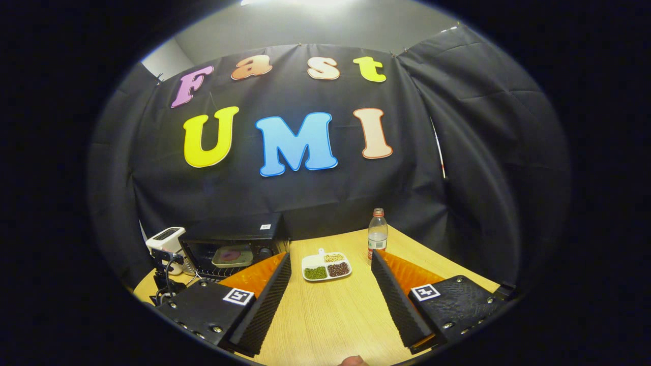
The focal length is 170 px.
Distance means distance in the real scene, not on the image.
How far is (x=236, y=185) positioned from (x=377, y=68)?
1.094m

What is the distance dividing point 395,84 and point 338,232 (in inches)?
40.12

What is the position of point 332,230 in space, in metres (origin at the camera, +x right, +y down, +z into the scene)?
(0.028, 0.223, 0.711)

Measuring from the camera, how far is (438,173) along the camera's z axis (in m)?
0.759

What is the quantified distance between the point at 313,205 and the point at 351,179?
20.8 cm

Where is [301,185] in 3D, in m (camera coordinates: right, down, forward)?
(-0.101, -0.005, 0.672)

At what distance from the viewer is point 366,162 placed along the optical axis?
721mm

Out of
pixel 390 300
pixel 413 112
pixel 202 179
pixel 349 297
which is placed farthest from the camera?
pixel 413 112

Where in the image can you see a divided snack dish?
(326, 266)

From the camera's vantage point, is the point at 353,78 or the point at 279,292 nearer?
the point at 279,292

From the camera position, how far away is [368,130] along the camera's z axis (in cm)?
71.6

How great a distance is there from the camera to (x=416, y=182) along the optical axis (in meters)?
0.771

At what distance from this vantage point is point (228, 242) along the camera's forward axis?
0.341 metres

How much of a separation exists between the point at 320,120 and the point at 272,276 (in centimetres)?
70.4

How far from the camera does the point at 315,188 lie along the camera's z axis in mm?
684

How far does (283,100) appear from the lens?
0.631 metres

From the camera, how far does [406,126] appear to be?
75.4 centimetres

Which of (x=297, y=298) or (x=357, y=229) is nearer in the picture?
(x=297, y=298)
